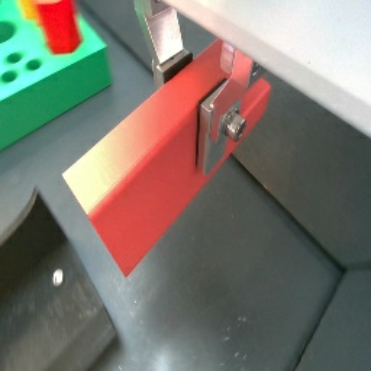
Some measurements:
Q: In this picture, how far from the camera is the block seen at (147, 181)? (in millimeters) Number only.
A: 115
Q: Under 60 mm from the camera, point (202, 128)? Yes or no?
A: no
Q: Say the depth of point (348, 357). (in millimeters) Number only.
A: 184
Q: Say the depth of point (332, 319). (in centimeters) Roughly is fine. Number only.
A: 21
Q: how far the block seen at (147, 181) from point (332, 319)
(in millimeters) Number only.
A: 209
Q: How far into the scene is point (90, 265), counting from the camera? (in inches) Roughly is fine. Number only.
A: 9
